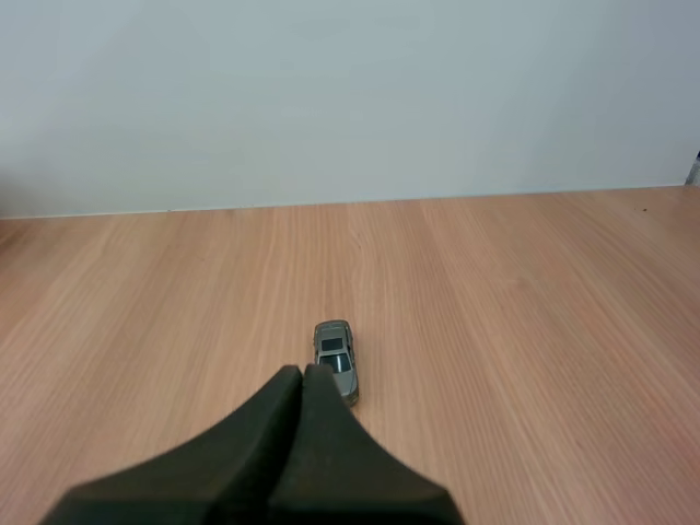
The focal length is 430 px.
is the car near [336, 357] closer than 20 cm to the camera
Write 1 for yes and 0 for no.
0
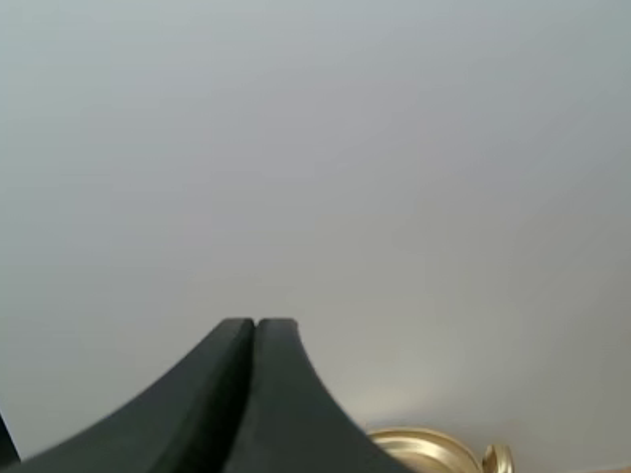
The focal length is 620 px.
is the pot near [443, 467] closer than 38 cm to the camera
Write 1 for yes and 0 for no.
0
